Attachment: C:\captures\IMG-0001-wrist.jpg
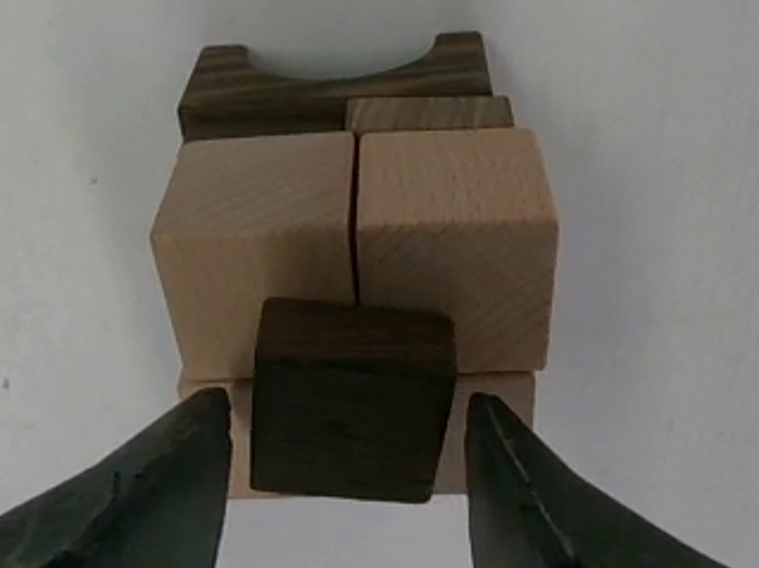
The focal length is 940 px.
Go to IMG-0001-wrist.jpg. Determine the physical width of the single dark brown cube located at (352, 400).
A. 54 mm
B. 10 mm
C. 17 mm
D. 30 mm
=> D
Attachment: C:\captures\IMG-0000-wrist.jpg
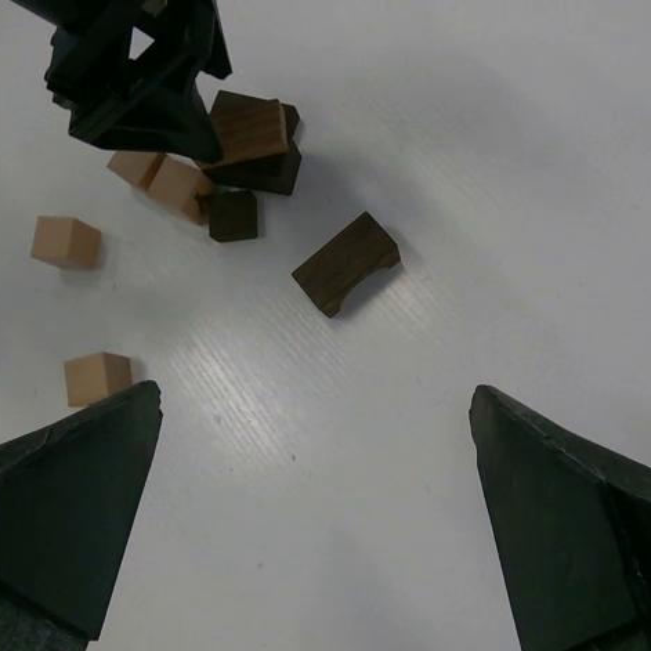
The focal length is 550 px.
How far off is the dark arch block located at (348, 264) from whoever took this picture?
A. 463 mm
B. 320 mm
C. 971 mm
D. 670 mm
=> B
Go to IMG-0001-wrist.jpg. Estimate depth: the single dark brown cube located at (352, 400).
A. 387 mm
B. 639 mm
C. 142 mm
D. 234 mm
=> C
